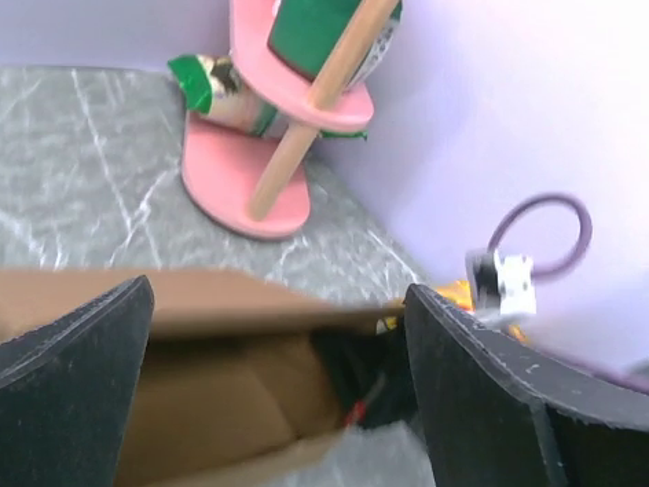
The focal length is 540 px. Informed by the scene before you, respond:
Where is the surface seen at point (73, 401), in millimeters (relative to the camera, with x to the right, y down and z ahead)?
(-47, 29, 99)

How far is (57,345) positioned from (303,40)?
528 millimetres

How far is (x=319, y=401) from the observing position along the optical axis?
0.45m

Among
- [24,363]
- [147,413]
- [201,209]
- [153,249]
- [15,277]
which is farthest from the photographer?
[201,209]

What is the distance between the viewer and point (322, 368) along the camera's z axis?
446 mm

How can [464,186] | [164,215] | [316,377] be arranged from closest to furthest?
[316,377]
[164,215]
[464,186]

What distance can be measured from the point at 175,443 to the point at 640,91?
637 millimetres

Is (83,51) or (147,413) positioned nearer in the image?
(147,413)

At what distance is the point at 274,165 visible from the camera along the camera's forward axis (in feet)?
1.97

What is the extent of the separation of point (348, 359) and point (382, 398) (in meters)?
0.06

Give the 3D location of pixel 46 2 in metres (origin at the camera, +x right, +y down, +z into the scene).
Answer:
(-0.352, -0.305, 0.650)

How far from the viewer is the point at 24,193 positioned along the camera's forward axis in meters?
0.53

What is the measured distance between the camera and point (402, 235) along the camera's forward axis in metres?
0.89

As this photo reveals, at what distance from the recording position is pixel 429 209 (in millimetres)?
850

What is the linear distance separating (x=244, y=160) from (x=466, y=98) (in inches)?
12.97

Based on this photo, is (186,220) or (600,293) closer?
(186,220)

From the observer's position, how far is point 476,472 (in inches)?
3.67

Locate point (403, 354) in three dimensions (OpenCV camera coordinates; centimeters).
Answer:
(5.3, 7.4, 36.8)

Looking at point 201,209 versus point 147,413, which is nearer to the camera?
point 147,413

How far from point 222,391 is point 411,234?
19.30 inches

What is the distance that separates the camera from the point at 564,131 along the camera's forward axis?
707mm

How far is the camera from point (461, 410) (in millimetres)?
102

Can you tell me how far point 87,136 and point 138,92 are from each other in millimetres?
153
